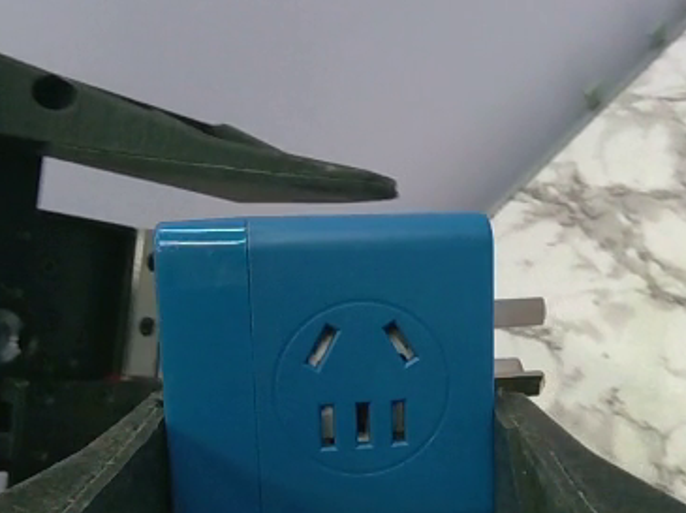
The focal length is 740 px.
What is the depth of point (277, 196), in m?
0.189
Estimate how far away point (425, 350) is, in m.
0.127
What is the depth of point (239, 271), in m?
0.124
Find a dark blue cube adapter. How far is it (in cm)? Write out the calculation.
Pixel: (329, 354)
Edge pixels: (165, 385), (494, 371)
Size in the image = √((494 - 165)² + (385 - 371)²) = 329 px
Actual size ≈ 5.6 cm
Depth = focal length · actual size / size in the image = 740 · 5.6 / 329 = 12.6 cm
